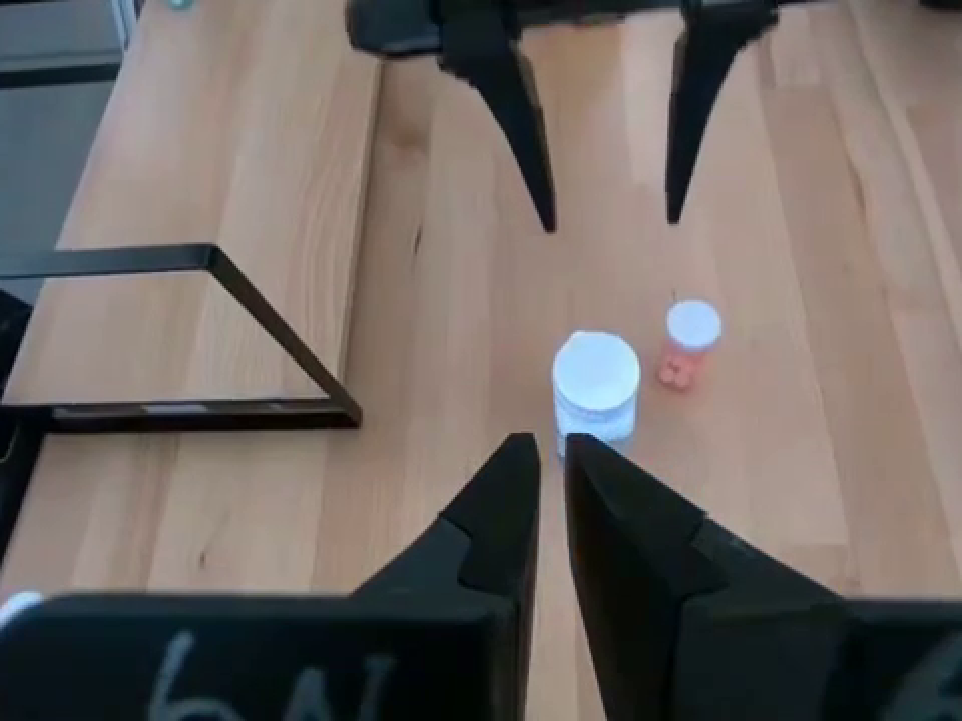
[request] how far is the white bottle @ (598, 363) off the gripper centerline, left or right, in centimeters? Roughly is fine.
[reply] The lateral move that lines the hand up with the white bottle @ (598, 363) is 4 cm to the right.
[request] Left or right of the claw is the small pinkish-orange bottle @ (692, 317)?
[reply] From the hand's current position, the small pinkish-orange bottle @ (692, 317) is to the right.
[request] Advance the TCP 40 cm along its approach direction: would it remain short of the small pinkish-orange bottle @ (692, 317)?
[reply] No.
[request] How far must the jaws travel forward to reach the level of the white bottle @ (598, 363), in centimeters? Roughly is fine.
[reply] In the gripper's forward direction, the gap from the tips to the white bottle @ (598, 363) measures 18 cm.
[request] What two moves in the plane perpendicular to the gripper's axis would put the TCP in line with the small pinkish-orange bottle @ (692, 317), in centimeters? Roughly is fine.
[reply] The sideways and vertical offset from the gripper's axis to the small pinkish-orange bottle @ (692, 317) is 9 cm to the right and 4 cm down.
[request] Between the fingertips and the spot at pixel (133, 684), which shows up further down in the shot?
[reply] The spot at pixel (133, 684) is further down in the shot.
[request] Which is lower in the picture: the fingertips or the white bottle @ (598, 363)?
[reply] The fingertips are lower in the picture.
